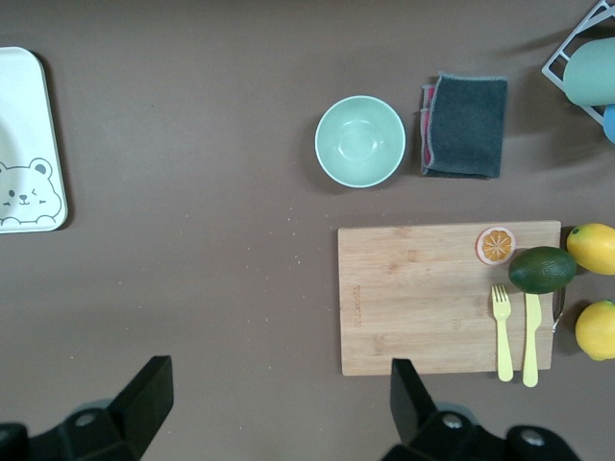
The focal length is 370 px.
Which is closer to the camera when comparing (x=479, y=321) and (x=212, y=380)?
(x=479, y=321)

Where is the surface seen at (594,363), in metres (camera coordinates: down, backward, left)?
(0.210, -0.589, -0.455)

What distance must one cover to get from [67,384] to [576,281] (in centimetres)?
84.3

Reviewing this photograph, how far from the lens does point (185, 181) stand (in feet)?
1.85

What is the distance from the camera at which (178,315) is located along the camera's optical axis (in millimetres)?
599

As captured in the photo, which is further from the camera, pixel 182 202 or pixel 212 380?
pixel 212 380

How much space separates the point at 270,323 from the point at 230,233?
0.515 ft

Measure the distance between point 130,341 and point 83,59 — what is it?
44.1 cm

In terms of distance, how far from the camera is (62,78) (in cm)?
54.3

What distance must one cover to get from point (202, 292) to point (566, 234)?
56.7cm

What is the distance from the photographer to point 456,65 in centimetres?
52.3

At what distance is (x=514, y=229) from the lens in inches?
21.41

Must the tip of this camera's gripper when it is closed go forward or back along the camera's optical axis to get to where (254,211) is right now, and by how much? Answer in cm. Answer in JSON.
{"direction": "forward", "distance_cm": 40.4}

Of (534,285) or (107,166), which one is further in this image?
(107,166)

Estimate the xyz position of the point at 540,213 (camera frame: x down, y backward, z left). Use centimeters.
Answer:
(-2.8, -55.3, -34.6)

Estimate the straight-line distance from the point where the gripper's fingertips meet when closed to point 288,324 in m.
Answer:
0.44

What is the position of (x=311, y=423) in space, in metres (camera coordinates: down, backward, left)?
(0.322, -0.624, -0.003)

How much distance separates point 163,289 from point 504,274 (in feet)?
1.73

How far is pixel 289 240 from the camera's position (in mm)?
573

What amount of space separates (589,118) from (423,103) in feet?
0.79

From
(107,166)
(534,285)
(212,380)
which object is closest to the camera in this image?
(534,285)

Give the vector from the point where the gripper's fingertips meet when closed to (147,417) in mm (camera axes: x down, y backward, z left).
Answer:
(4, 37, 45)

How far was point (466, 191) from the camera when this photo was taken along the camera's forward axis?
0.55m

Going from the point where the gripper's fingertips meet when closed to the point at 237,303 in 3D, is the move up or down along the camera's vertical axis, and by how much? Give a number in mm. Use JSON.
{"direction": "down", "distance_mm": 53}

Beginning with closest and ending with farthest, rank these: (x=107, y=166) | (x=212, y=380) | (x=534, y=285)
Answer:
1. (x=534, y=285)
2. (x=107, y=166)
3. (x=212, y=380)

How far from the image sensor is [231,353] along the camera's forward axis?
1.994 ft

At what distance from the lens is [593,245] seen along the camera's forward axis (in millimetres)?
511
